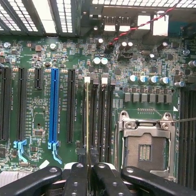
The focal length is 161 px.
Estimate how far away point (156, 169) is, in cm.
20.1
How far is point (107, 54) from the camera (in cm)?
20.5
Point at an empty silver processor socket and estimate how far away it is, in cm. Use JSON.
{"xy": [145, 147], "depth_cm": 20.1}
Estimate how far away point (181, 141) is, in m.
0.203
